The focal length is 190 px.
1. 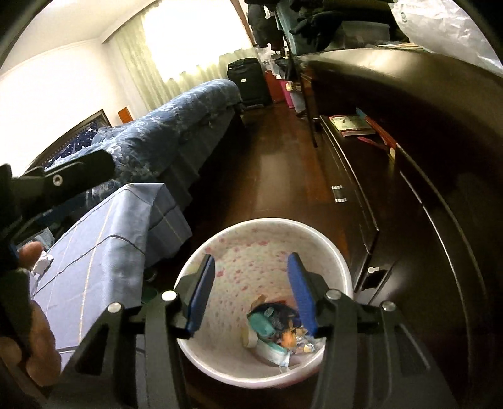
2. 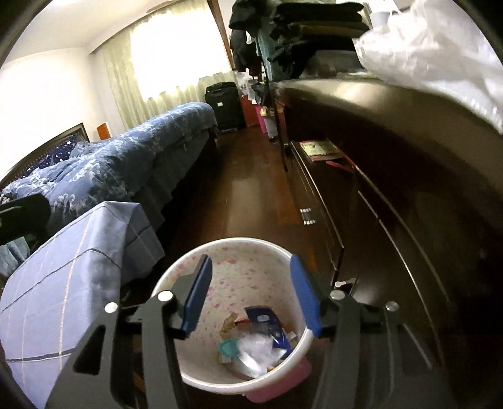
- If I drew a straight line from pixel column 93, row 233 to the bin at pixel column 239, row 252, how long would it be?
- ~10.3 inches.
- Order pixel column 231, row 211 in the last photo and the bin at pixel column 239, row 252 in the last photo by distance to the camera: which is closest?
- The bin at pixel column 239, row 252 in the last photo.
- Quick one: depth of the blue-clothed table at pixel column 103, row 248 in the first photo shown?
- ~8.4 inches.
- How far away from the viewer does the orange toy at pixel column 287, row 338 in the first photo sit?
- ~12.3 inches.
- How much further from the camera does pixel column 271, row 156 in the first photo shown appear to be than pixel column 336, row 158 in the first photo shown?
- ~31.3 inches.
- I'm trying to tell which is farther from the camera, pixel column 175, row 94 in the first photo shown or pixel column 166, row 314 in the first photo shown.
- Pixel column 175, row 94 in the first photo shown.
